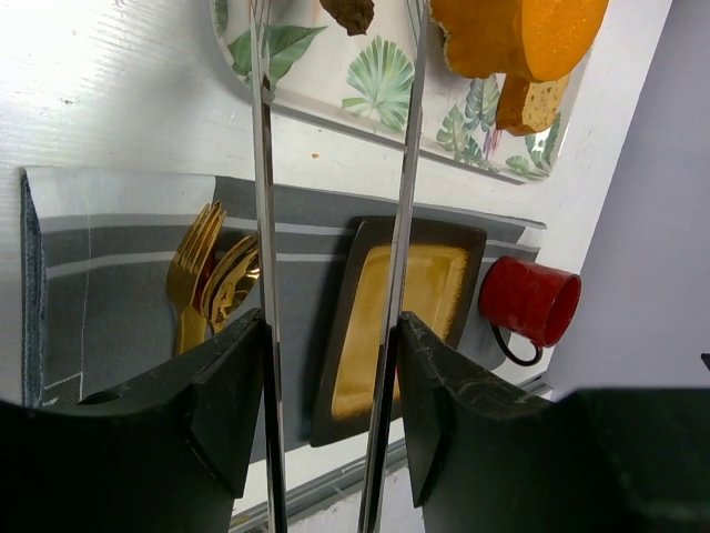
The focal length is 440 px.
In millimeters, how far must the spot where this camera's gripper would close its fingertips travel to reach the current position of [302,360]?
202

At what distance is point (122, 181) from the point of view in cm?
21.0

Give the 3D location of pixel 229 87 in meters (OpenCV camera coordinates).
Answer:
(-0.065, -0.101, 0.239)

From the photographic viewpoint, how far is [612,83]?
611mm

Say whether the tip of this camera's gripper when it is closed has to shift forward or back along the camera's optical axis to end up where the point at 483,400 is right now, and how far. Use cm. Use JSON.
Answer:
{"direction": "back", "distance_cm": 7.7}

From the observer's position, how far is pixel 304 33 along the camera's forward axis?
0.255m

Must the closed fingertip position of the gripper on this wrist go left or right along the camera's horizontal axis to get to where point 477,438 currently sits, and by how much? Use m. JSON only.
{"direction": "right", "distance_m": 0.022}

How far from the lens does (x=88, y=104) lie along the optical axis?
0.197 m

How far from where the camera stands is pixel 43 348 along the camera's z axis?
20.5 cm

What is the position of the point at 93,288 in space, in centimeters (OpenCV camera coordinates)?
(-12.4, 0.9, 21.3)

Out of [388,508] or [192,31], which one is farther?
[388,508]

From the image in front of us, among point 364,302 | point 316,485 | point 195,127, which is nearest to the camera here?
point 195,127

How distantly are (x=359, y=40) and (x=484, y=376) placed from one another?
0.261m

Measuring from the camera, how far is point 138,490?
63 millimetres

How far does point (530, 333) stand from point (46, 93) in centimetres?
47.5

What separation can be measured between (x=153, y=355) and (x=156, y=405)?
19.9 cm

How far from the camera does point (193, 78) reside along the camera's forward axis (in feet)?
0.737

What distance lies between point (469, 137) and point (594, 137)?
0.337m

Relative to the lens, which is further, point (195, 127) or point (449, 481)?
point (195, 127)

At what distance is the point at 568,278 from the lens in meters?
0.469

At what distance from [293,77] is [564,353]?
0.806m

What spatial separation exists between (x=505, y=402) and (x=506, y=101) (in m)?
0.404

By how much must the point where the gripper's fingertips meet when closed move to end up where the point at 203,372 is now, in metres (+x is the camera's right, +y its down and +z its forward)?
(-0.024, 0.004, -0.059)

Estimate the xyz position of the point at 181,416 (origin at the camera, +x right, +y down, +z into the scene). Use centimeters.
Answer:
(-2.9, 2.5, 7.5)

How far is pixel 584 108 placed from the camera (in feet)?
1.859

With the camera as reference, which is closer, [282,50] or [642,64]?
[282,50]

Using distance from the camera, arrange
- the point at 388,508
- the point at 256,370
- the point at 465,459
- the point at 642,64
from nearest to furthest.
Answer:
the point at 465,459, the point at 256,370, the point at 388,508, the point at 642,64
